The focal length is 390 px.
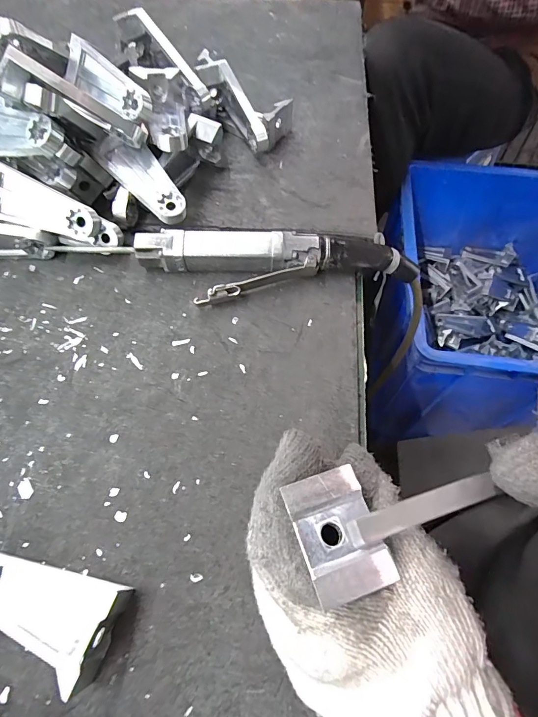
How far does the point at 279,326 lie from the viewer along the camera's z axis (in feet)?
0.996

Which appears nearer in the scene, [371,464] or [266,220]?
[371,464]

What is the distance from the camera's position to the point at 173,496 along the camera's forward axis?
241 millimetres

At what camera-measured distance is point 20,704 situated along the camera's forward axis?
0.193 meters

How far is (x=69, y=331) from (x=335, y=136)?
0.326 meters

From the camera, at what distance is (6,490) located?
0.788 ft

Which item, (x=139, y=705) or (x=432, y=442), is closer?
(x=139, y=705)

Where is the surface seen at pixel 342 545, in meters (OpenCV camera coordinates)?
(0.028, 0.071, 0.147)

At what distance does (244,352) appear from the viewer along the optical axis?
11.44 inches

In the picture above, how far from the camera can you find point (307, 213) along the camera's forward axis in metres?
0.347

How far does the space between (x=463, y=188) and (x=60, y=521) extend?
78.3 cm

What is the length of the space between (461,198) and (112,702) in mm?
829

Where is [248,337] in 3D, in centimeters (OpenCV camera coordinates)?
(-1.6, -1.6, 29.7)

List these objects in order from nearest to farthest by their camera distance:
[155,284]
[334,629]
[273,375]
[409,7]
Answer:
[334,629]
[273,375]
[155,284]
[409,7]

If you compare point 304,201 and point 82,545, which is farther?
point 304,201

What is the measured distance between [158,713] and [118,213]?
333 mm

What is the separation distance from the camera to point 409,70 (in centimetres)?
49.0

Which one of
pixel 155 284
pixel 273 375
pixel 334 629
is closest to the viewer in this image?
pixel 334 629

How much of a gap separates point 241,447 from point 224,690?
0.126m

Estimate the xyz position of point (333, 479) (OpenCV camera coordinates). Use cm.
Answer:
(2.6, 4.9, 15.7)

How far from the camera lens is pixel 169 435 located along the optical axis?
26.0 centimetres

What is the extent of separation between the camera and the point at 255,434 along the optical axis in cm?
26.2

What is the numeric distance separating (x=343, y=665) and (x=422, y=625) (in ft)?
0.110
